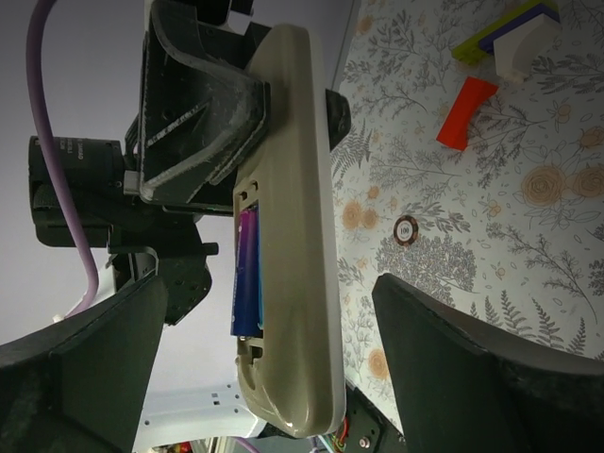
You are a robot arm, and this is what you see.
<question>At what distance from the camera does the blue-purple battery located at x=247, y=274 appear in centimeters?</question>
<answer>13.7</answer>
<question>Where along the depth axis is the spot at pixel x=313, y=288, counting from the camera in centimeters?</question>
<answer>11.8</answer>
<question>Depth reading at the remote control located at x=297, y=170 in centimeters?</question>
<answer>12.4</answer>
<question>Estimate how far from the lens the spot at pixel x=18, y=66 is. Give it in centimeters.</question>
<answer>54.5</answer>
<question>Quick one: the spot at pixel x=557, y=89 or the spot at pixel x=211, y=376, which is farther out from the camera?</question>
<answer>spot at pixel x=211, y=376</answer>
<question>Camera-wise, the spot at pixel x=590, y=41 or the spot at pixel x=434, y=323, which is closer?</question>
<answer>spot at pixel x=434, y=323</answer>
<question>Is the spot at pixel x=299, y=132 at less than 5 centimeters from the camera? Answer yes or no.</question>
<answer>No.</answer>
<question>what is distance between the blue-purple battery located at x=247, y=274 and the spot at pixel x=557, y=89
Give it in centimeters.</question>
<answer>40.2</answer>
